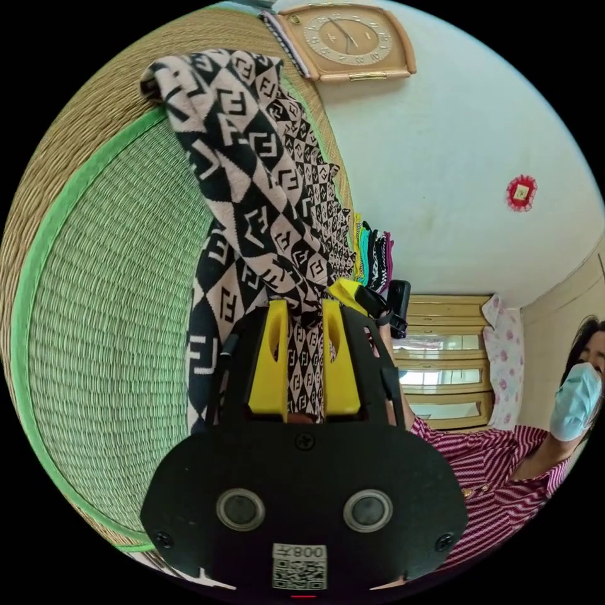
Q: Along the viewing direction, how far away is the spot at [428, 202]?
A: 72.7 cm.
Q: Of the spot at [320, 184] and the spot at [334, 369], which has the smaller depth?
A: The spot at [334, 369].
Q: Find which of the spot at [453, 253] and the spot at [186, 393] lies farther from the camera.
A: The spot at [453, 253].
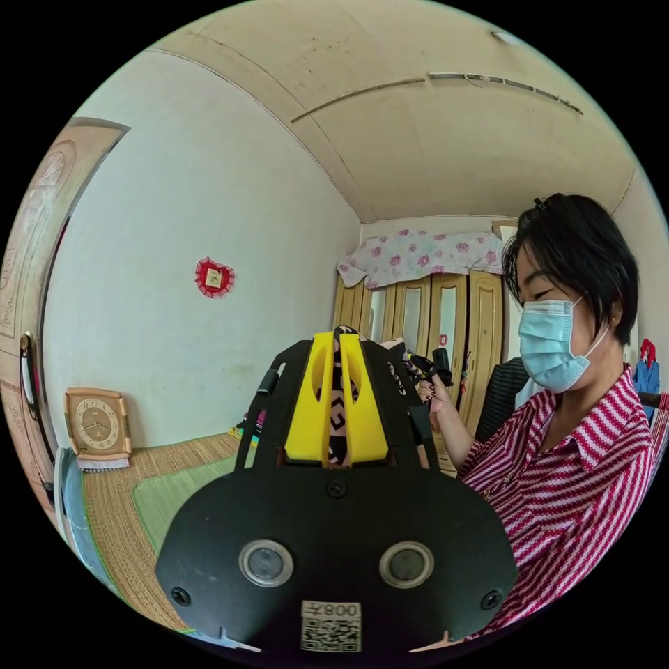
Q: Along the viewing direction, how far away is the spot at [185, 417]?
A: 105.5 cm.
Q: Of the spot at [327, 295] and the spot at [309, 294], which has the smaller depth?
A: The spot at [309, 294].
